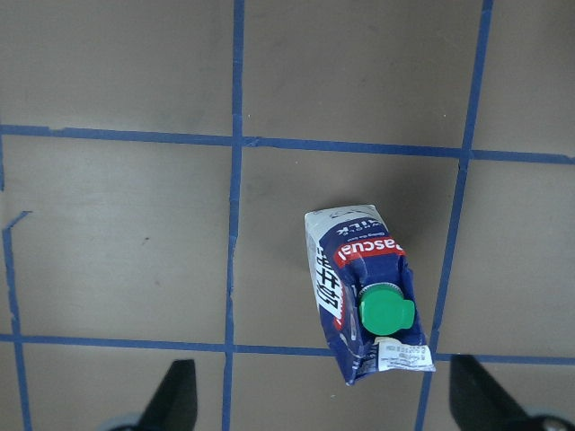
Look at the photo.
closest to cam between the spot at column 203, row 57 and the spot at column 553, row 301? It's the spot at column 203, row 57.
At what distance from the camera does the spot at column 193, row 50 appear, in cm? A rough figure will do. Roughly 41 cm from the viewpoint.
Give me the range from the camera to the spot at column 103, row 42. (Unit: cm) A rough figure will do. Its depth is about 40 cm.
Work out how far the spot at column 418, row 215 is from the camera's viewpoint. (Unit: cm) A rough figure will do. Roughly 45 cm.
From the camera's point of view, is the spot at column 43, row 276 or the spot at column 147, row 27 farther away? Probably the spot at column 43, row 276.
